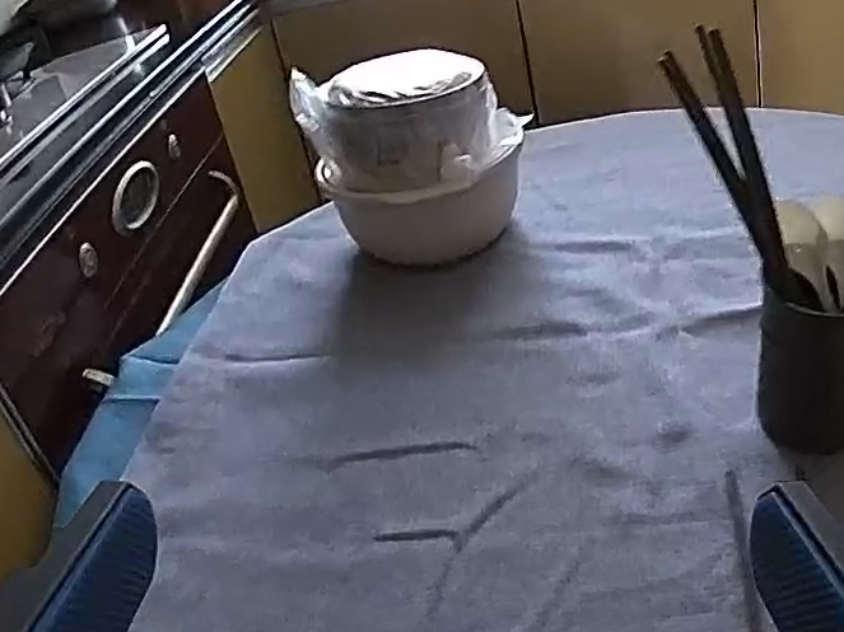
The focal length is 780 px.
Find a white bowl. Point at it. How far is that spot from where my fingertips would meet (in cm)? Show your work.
Where the fingertips would meet: pixel (445, 479), depth ≈ 13.1 cm
White bowl: pixel (451, 220), depth ≈ 63.7 cm
Forward = object depth - fingertip depth = 63.7 - 13.1 = 50.6 cm
Right of the fingertips ≈ 0.4 cm
Down from the fingertips ≈ -8.0 cm
Total distance = √(forward² + right² + down²) = √(50.6² + 0.4² + (-8.0)²) = 51.2 cm
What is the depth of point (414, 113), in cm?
60.1
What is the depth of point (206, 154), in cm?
94.1
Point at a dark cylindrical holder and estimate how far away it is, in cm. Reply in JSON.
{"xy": [819, 364], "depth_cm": 38.2}
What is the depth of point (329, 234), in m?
0.764
